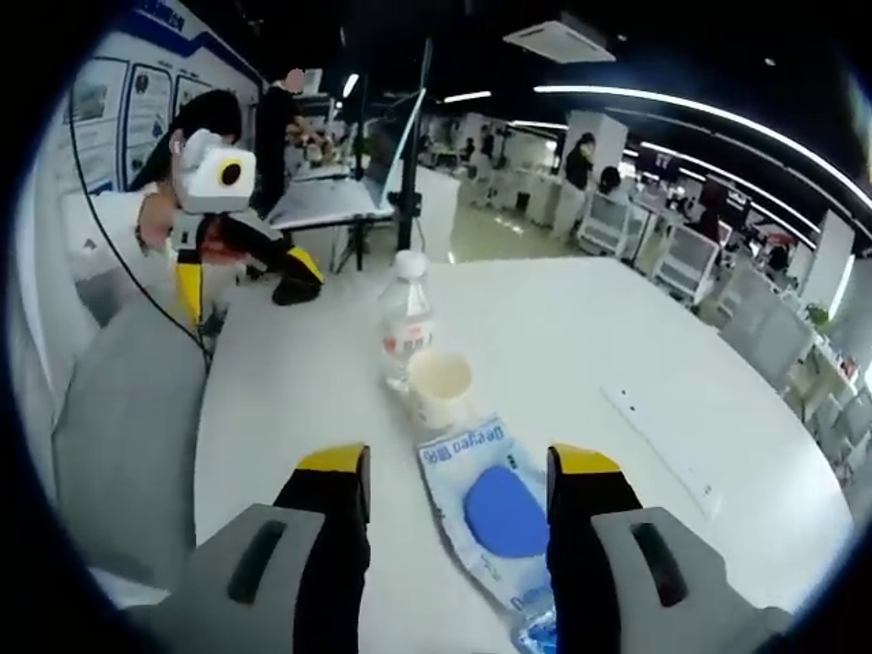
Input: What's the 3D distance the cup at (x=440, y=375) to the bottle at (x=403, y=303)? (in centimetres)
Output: ~8.3 cm
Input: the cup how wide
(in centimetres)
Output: ~5.9 cm
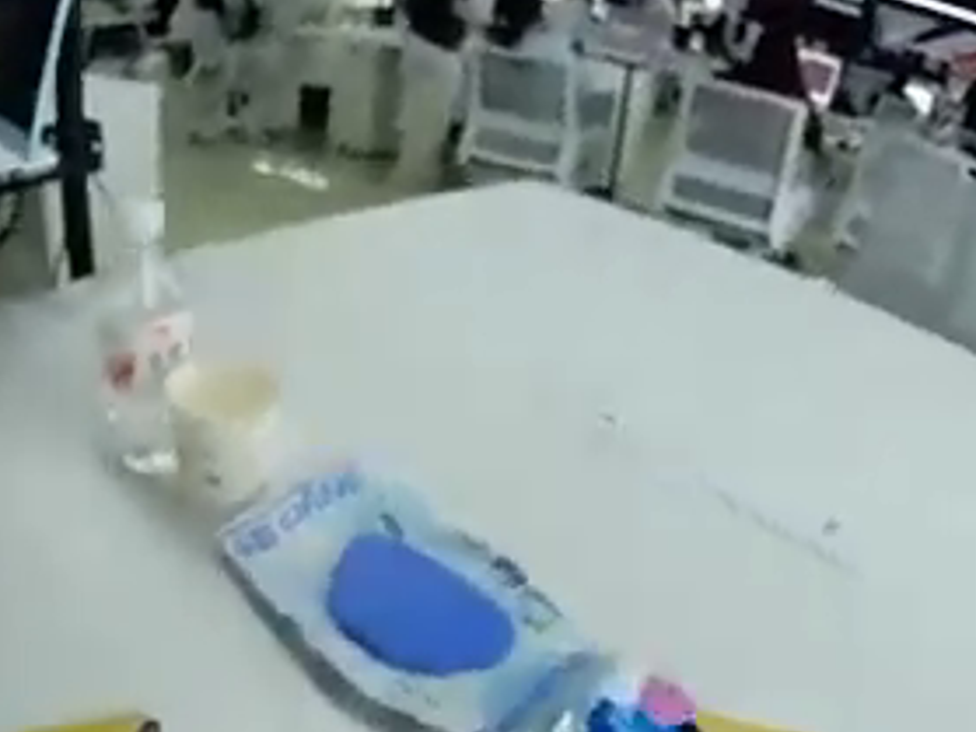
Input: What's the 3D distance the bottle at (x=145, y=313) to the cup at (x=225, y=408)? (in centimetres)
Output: ~7.4 cm
